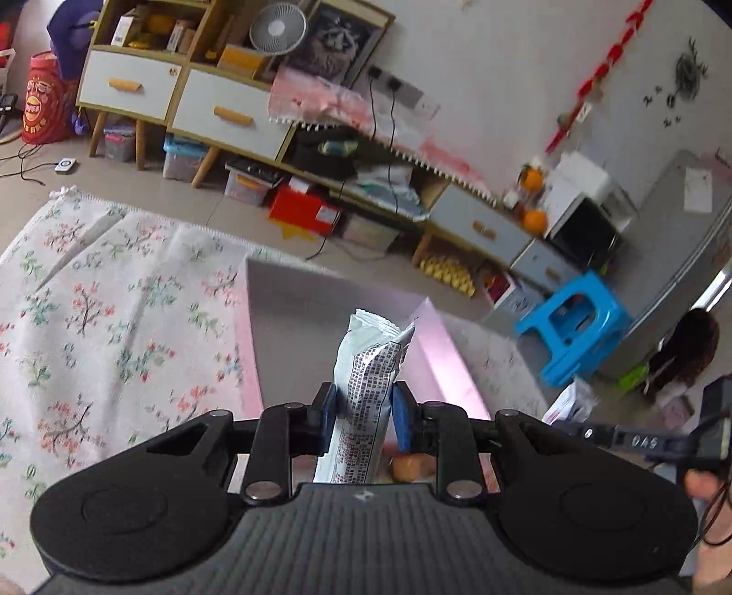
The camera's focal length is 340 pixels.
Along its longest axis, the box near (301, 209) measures 10.2 inches.
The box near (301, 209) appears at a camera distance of 51.3 inches.
